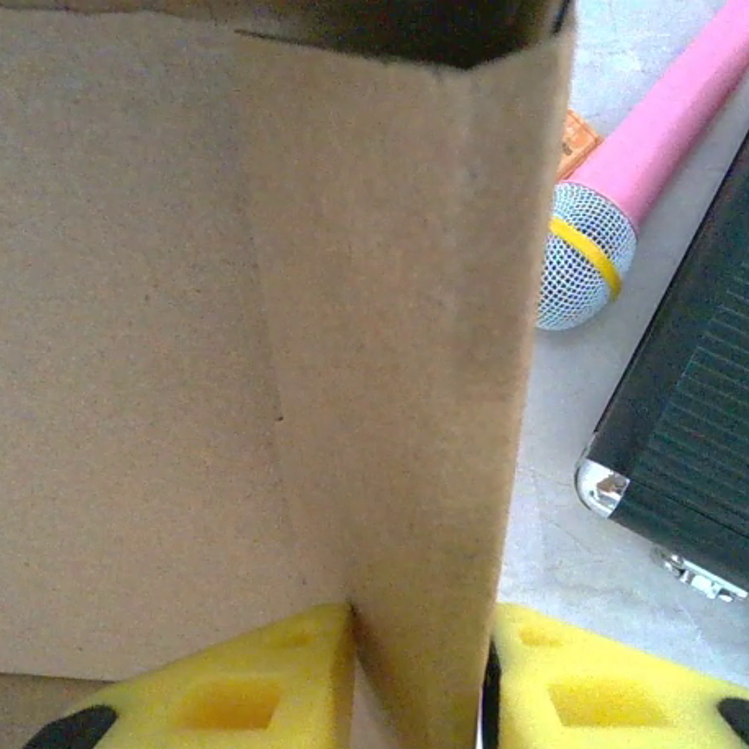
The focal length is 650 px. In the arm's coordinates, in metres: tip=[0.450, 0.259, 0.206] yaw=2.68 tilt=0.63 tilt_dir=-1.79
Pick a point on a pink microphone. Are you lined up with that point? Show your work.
Pink microphone: pixel (656, 139)
Spot straight below the gripper: (413, 637)
Offset right in the picture ~ 0.072 m
Offset up in the picture ~ 0.152 m
Picture right, in the arm's axes = (cos(yaw), sin(yaw)) = (cos(2.68), sin(2.68)) = (-0.895, 0.445)
Picture up, in the arm's axes = (-sin(yaw), cos(yaw)) = (-0.445, -0.895)
Move = offset right * picture right + offset up * picture up = 0.072 * (-0.895, 0.445) + 0.152 * (-0.445, -0.895) = (-0.132, -0.104) m
New position = tip + move = (0.450, 0.259) + (-0.132, -0.104) = (0.318, 0.155) m
Distance to move = sqrt((-0.132)**2 + (-0.104)**2) = 0.168 m
Lined up (within 0.02 m)? 0.168 >= 0.02, so no
